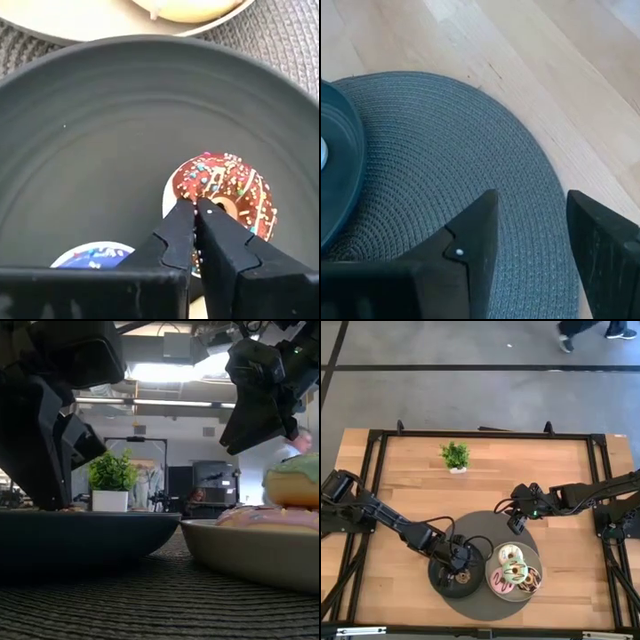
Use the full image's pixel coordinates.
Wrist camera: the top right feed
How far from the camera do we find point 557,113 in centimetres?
24.2

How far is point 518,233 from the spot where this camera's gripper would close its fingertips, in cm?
11.6

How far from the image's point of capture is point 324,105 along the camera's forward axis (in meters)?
0.30

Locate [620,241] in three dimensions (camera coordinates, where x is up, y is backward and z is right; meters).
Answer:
(-0.019, -0.065, 0.033)

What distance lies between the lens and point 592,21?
26.2cm

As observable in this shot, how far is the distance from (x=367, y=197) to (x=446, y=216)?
78 mm

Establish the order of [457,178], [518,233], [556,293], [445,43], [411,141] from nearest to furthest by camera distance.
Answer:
[556,293], [518,233], [457,178], [411,141], [445,43]

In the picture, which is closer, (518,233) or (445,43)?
(518,233)

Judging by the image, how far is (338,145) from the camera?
286mm

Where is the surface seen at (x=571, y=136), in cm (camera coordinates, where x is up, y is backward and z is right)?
(1.9, -23.2, 7.5)

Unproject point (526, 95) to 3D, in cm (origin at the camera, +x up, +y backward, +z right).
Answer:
(5.8, -25.6, 4.2)

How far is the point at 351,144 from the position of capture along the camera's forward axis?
281 mm

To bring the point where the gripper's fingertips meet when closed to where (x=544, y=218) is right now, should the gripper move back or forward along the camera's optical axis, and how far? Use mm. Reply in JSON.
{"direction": "forward", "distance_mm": 108}

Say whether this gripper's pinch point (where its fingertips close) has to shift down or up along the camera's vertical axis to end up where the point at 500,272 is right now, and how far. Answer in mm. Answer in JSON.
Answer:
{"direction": "down", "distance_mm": 65}

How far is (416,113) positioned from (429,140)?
3.3 centimetres

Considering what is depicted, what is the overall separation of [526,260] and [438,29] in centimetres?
25.1

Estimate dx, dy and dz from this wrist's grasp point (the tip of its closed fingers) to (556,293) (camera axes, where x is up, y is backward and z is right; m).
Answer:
(-0.075, -0.089, 0.031)

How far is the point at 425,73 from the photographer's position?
0.29 m

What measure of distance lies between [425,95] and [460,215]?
0.22 meters

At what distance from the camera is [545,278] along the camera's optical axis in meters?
0.20

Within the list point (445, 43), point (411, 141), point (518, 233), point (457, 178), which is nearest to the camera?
point (518, 233)

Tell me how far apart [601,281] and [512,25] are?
0.889 feet

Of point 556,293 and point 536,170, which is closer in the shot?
point 556,293

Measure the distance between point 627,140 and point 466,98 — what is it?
0.15 m

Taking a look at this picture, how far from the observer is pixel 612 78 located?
0.24 metres

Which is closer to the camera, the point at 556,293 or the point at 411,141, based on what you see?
the point at 556,293

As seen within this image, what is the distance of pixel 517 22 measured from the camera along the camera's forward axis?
0.29m
